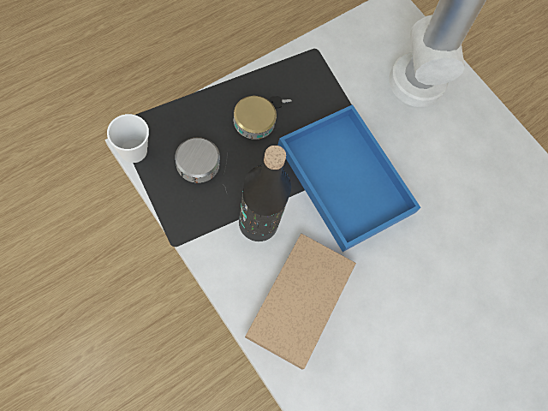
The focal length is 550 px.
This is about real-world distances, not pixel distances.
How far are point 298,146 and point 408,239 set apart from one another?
11.23 inches

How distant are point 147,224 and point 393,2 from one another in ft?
3.524

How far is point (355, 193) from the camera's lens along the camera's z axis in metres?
1.088

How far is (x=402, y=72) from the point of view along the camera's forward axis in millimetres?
1162

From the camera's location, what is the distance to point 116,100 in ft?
6.641

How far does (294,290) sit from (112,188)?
111.9cm

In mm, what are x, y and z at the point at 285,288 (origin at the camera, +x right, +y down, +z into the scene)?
(21, 149, 982)

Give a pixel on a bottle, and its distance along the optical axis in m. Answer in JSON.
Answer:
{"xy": [265, 196], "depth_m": 0.843}

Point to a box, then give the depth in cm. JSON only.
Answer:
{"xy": [300, 301], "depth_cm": 97.7}

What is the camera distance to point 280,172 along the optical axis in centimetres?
80.0

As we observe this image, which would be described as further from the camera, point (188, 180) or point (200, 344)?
point (200, 344)

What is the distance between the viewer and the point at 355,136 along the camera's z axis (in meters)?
1.132

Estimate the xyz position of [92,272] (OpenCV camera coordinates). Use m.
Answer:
(-0.597, 0.220, 1.799)

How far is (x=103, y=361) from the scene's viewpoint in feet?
5.605

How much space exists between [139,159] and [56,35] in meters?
1.310

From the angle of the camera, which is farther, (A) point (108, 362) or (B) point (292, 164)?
(A) point (108, 362)

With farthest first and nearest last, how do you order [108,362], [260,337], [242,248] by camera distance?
[108,362] → [242,248] → [260,337]

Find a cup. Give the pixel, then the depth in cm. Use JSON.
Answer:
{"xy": [129, 137], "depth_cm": 106.8}

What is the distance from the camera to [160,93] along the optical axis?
205.3 cm

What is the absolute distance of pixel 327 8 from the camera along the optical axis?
2.272 metres

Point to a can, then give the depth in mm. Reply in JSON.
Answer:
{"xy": [254, 117], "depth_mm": 1086}
